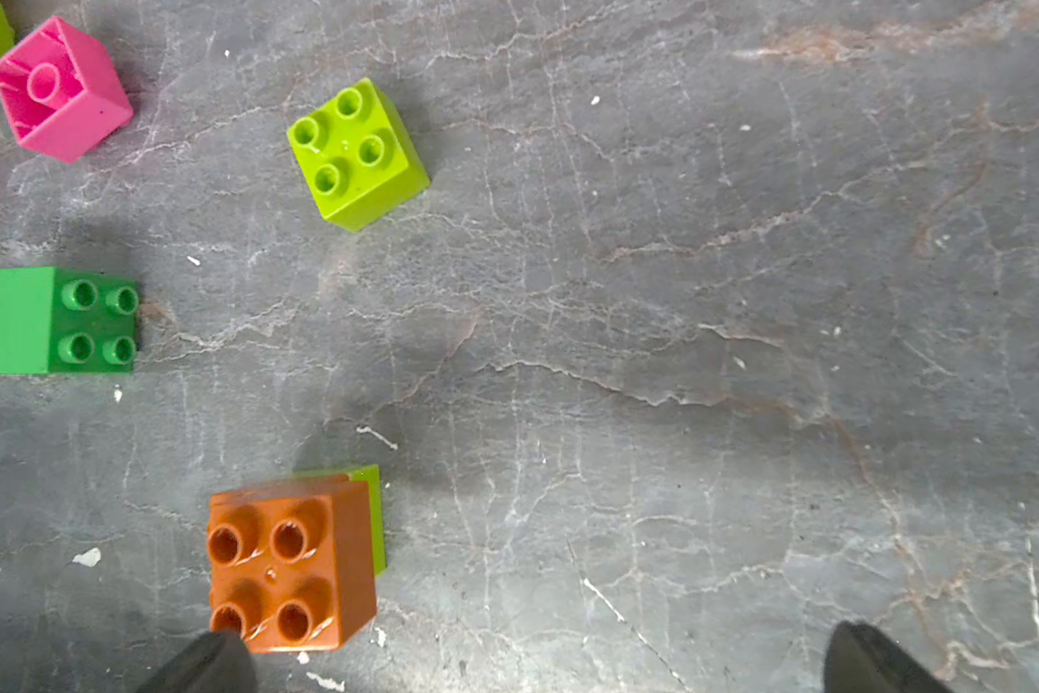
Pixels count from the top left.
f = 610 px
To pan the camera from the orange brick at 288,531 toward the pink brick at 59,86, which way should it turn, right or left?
left
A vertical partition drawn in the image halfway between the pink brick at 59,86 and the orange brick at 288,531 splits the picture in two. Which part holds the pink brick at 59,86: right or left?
left
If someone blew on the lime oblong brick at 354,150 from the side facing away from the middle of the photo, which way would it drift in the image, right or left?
right
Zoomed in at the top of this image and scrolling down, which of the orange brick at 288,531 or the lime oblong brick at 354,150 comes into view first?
the lime oblong brick
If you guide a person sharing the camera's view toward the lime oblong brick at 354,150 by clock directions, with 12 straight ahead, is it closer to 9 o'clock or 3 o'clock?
9 o'clock
